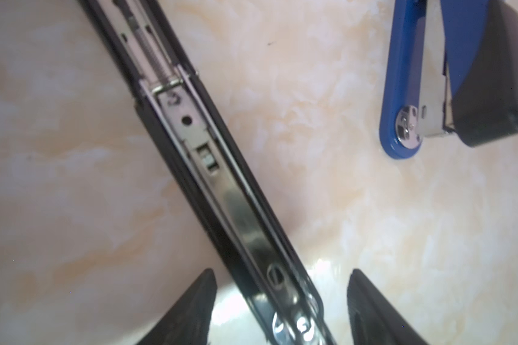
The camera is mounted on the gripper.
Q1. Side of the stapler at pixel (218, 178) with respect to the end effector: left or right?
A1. left

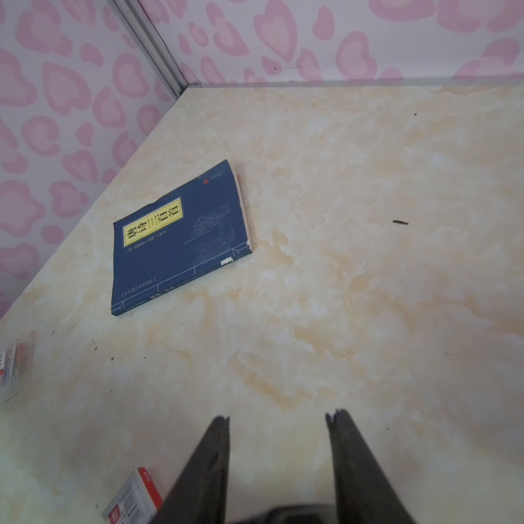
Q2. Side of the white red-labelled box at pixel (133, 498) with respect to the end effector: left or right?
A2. left

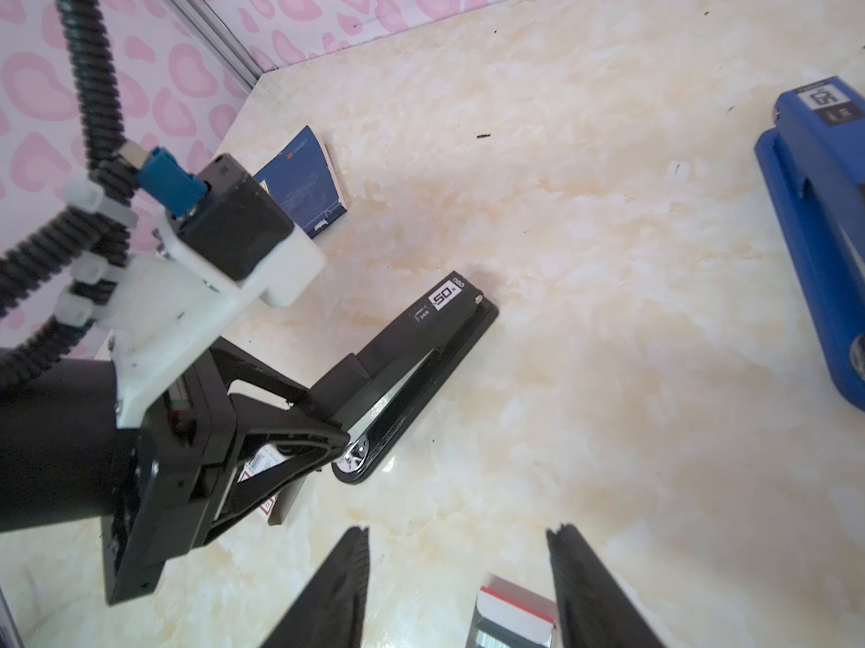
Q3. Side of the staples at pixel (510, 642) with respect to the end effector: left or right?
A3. right

